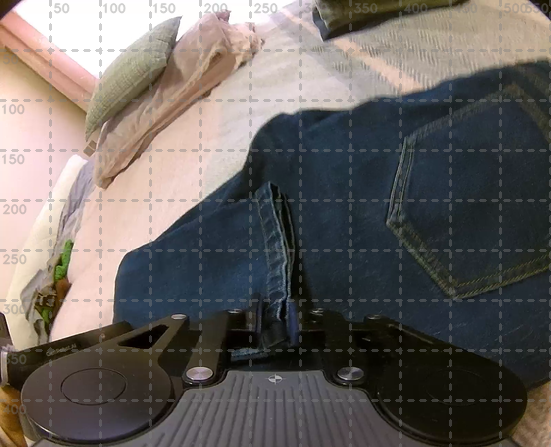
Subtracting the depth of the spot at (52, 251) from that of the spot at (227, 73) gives -37.5 cm.
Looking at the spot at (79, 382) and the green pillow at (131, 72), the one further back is the green pillow at (131, 72).
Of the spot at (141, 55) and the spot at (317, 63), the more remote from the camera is the spot at (141, 55).
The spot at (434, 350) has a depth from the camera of 6.3 cm.
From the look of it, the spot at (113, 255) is 49.5 cm from the camera.
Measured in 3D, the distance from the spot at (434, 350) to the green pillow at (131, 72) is 89.1 cm.
